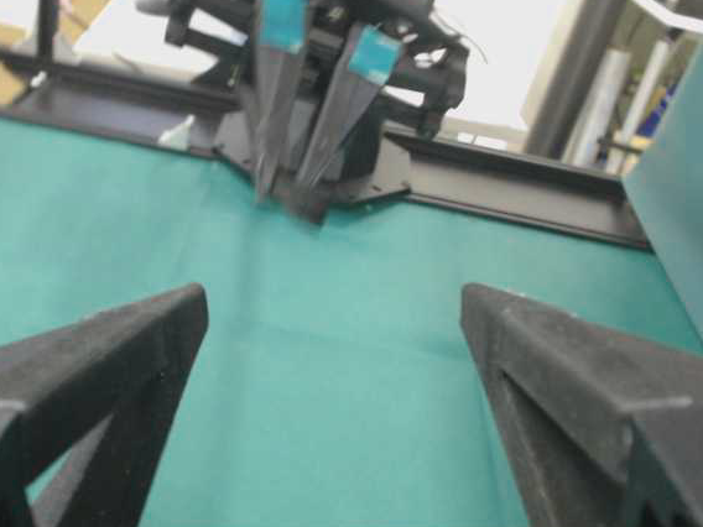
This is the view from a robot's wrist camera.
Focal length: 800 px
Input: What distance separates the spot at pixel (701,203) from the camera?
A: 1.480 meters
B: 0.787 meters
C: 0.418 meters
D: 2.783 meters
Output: B
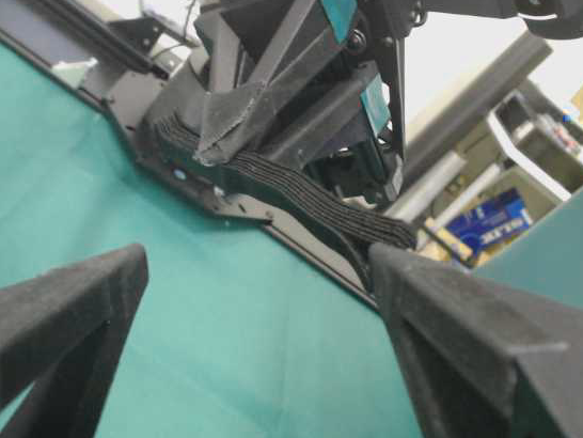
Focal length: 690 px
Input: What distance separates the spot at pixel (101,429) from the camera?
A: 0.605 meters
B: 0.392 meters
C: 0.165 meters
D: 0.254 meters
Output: B
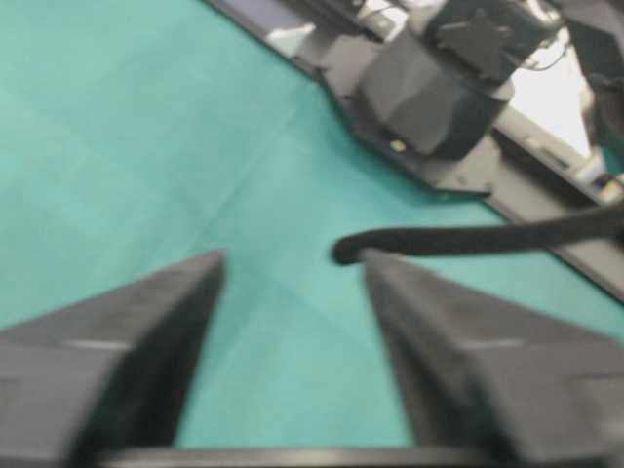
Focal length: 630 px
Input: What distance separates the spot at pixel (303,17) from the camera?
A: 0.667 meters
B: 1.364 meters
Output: A
